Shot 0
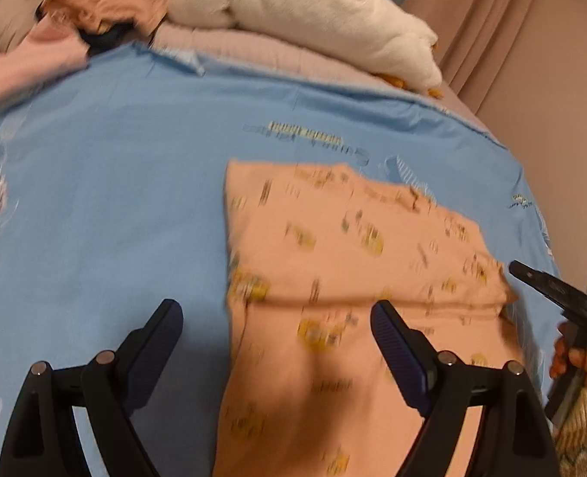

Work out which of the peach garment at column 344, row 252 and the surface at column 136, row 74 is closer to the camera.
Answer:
peach garment at column 344, row 252
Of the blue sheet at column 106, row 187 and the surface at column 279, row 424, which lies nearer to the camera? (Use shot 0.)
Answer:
surface at column 279, row 424
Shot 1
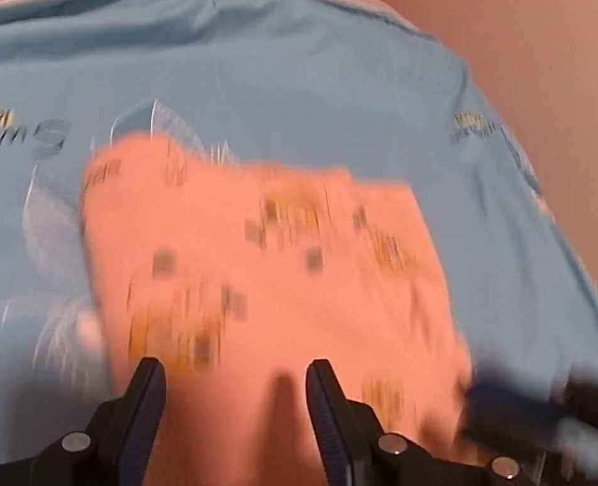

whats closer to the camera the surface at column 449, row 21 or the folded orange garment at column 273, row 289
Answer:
folded orange garment at column 273, row 289
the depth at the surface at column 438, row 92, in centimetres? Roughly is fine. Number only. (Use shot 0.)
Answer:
66
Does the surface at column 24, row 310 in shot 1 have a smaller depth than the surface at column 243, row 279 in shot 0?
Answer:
yep
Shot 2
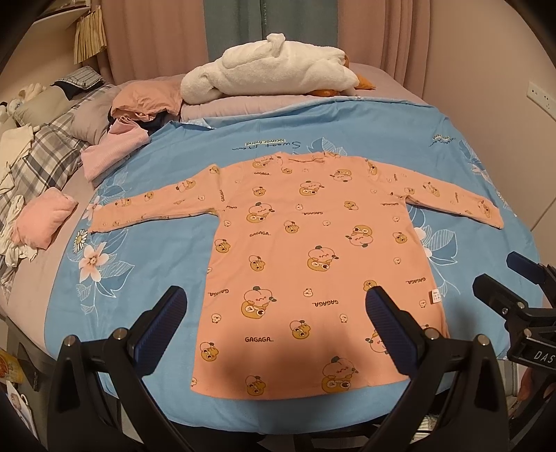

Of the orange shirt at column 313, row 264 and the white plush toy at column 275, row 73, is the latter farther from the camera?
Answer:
yep
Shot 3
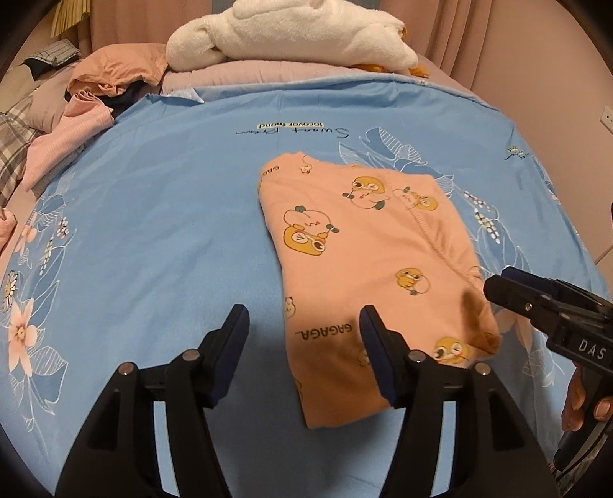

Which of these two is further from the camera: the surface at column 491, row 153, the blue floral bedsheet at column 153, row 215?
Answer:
surface at column 491, row 153
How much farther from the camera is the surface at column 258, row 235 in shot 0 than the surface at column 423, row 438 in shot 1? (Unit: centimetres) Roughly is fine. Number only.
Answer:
6
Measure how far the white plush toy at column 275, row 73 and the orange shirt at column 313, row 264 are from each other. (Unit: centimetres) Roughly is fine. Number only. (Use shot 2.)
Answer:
57
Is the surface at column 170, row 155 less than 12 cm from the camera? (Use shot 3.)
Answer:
nope
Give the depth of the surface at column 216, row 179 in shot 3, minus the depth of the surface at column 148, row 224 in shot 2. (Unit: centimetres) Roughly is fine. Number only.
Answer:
-12
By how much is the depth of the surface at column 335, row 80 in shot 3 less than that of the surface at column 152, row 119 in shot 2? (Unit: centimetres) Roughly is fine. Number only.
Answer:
21
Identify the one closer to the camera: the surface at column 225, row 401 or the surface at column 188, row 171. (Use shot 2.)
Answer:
surface at column 225, row 401
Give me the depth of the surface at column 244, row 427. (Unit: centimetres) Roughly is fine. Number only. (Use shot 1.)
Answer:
12
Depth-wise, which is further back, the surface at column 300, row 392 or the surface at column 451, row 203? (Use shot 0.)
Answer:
surface at column 451, row 203
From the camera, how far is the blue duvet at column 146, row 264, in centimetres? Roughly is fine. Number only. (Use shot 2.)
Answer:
31
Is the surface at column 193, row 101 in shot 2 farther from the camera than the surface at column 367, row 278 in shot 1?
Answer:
yep
